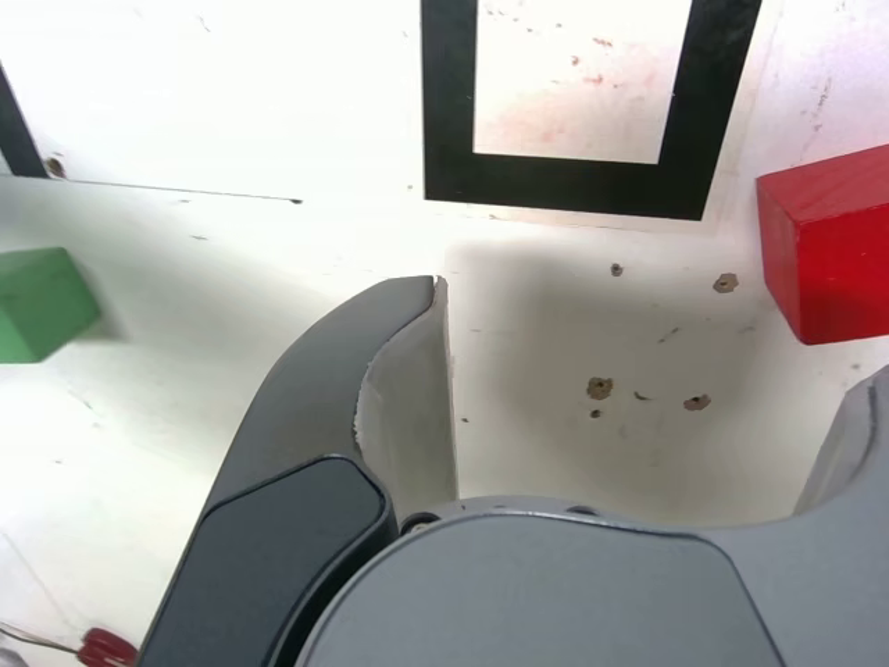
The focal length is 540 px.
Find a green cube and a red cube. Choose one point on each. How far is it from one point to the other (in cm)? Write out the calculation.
Green cube: at (42, 303), depth ≈ 24.5 cm
Red cube: at (825, 266), depth ≈ 14.4 cm
Gap across the image ≈ 28.5 cm
Depth gap = 24.5 - 14.4 = 10.1 cm
Total distance = √(gap across the image² + depth gap²) = √(28.5² + 10.1²) = 30.2 cm
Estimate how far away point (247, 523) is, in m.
0.068
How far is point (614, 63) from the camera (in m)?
0.164
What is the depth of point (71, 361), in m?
0.301
